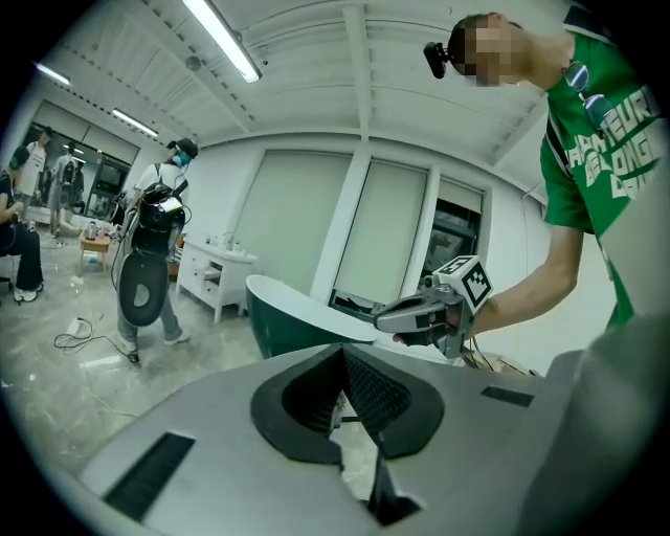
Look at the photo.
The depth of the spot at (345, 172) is 6.4 feet.
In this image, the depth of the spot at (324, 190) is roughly 6.6 feet.
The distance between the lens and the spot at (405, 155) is 5.4 feet.
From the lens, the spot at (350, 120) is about 5.3 feet away.
